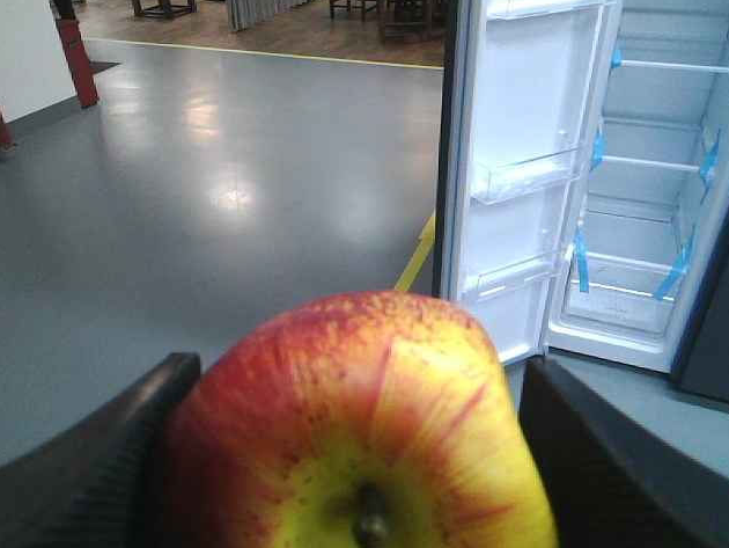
| 3D distance between the spot at pixel (88, 367) and the spot at pixel (425, 382) | 6.4 feet. |
| shallower of the spot at pixel (345, 443) and the spot at pixel (269, 225) | The spot at pixel (345, 443). |
| more distant: the spot at pixel (391, 172) or the spot at pixel (625, 502) | The spot at pixel (391, 172). |
